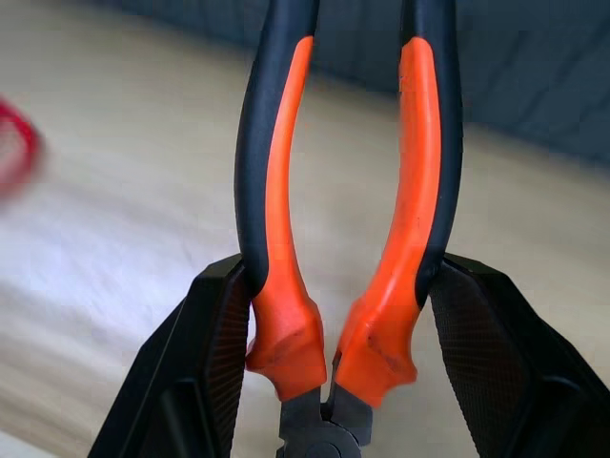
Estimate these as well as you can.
> How much deeper does the spot at pixel (77, 381) sit in the image than the orange-handled pliers at (285, 191), in centimetres? No need to be exact. Leave out the unit.
10
> From where this photo was taken, how far away is the spot at pixel (18, 111), in centimetres? No need to be exact. Leave out the unit.
24
> Estimate the distance from the camera to the spot at pixel (290, 284). (in centimetres) No need to be exact. Leave out the unit.
8
> What is the true 3D distance from the spot at pixel (77, 381) to the orange-handled pliers at (285, 191), in centimetres? No need to be exact. Leave out the unit.
17
> Would you say the spot at pixel (261, 146) or the spot at pixel (523, 80) is farther from the camera?
spot at pixel (523, 80)
> What distance separates the spot at pixel (404, 211) from the camera, in centimetres? No need to be exact. Leave out the unit.
8
> Estimate the camera's range to the spot at pixel (387, 253). (in centimetres) No need to be exact. Leave out the unit.
8
